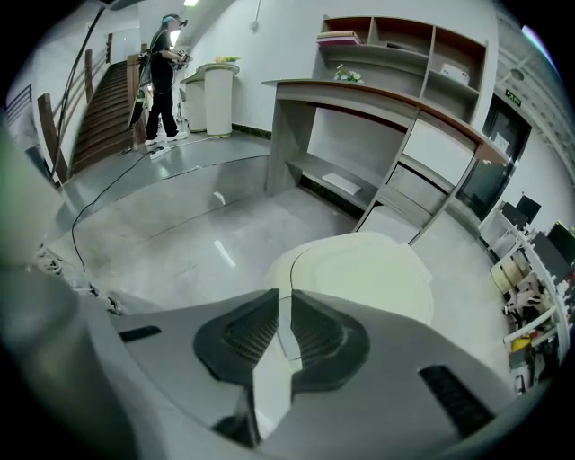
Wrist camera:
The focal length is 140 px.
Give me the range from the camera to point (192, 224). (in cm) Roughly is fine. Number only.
68
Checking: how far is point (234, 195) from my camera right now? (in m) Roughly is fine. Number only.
0.83
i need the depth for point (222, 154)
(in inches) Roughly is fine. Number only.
31
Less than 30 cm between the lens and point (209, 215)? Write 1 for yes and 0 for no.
0
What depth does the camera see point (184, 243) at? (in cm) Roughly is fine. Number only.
58
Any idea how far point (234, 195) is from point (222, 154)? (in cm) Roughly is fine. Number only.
30
